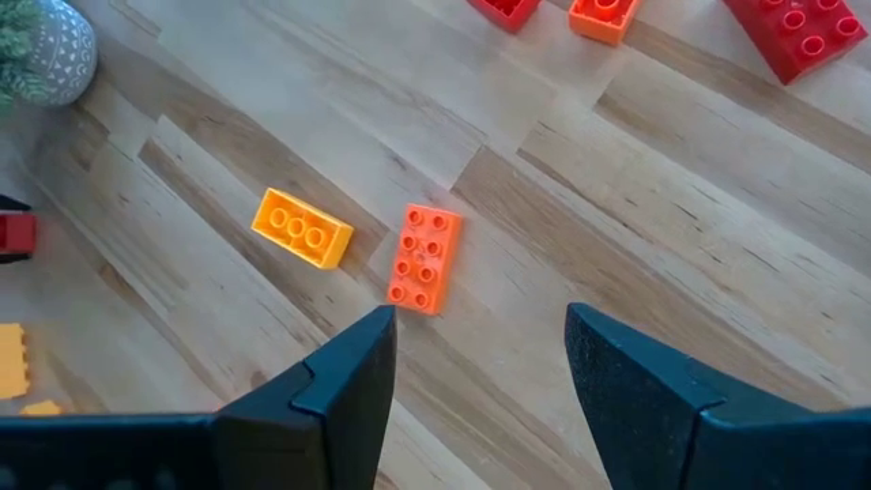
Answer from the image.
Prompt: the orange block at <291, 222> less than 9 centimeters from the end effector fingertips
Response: No

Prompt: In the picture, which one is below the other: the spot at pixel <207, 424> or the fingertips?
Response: The spot at pixel <207, 424>

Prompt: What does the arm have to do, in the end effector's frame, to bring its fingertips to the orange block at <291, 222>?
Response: Left 11.2 centimeters / down 3.3 centimeters / forward 18.9 centimeters

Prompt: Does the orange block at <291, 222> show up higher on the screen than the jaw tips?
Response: Yes

